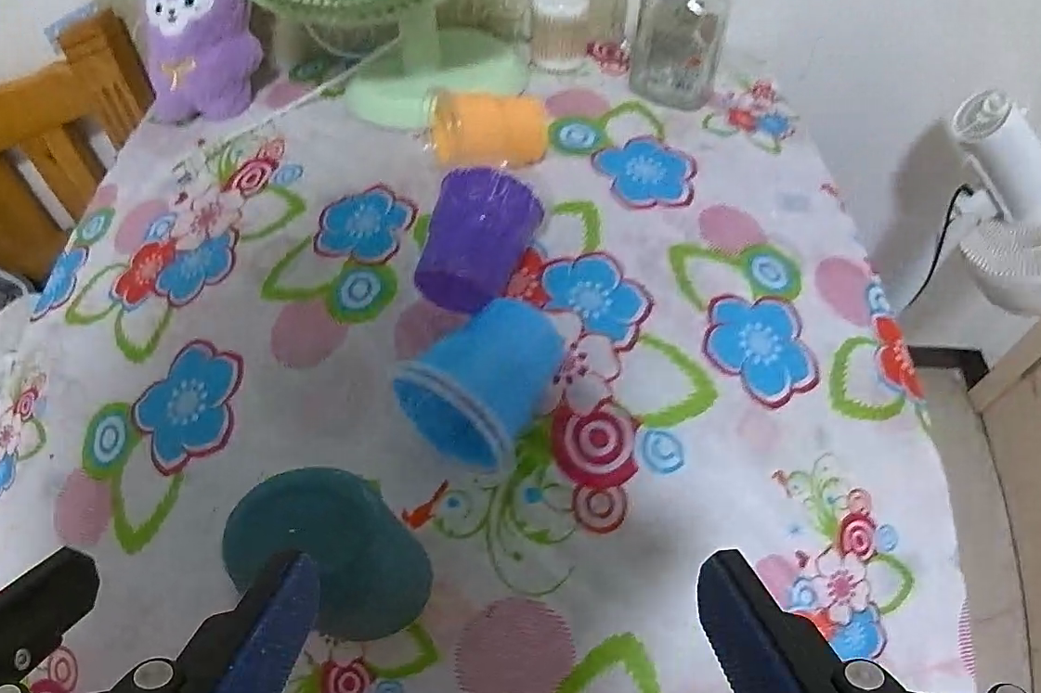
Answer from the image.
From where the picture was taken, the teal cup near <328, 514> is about 0.191 meters away.
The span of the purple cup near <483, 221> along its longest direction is 0.089 meters.
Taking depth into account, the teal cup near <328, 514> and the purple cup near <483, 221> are 0.198 meters apart.
